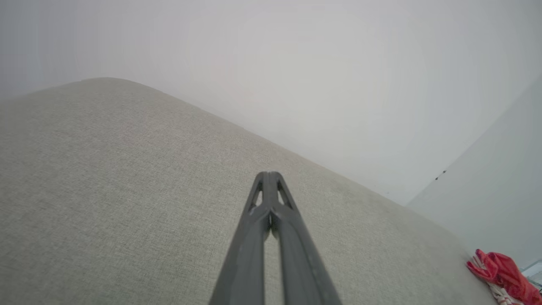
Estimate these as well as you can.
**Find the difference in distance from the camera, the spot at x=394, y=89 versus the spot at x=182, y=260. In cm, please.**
about 41.3 cm

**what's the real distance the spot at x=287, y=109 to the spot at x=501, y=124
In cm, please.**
about 76.9 cm

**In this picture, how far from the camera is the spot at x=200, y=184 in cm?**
about 27.3 cm

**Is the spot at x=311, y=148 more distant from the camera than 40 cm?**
yes

